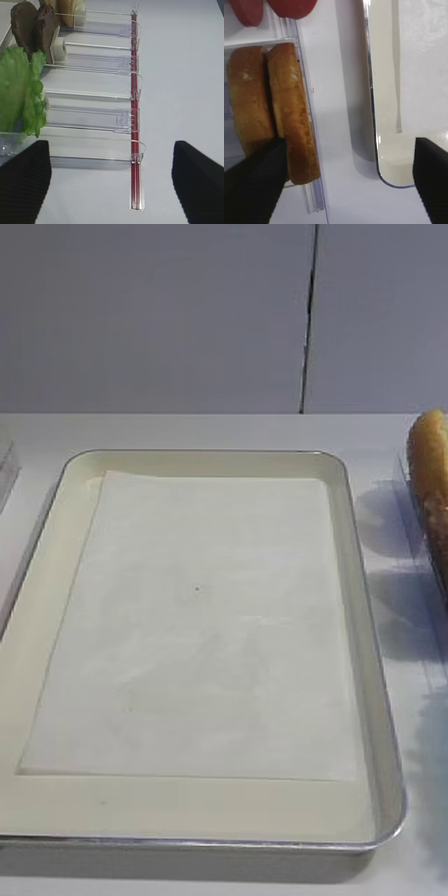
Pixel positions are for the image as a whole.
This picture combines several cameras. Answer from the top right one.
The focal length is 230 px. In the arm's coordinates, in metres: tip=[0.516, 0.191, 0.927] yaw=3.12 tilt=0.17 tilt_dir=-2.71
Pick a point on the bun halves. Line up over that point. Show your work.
Bun halves: pixel (291, 116)
Going straight down, the gripper lands at: (332, 97)
Gap right in the picture ≈ -0.030 m
Gap up in the picture ≈ 0.019 m, ignoring height (the point only appears below the landing spot because of the viewpoint)
Picture right, in the arm's axes = (cos(yaw), sin(yaw)) = (cos(3.12), sin(3.12)) = (-1.000, 0.022)
Picture up, in the arm's axes = (-sin(yaw), cos(yaw)) = (-0.022, -1.000)
Move = gap right × picture right + gap up × picture up = -0.030 × (-1.000, 0.022) + 0.019 × (-0.022, -1.000) = (0.030, -0.020) m
New position = tip + move = (0.516, 0.191) + (0.030, -0.020) = (0.546, 0.171) m
Distance to move = √(0.030² + (-0.020)²) = 0.036 m
Already lined up (within 0.02 m)? 0.036 ≥ 0.02, so no
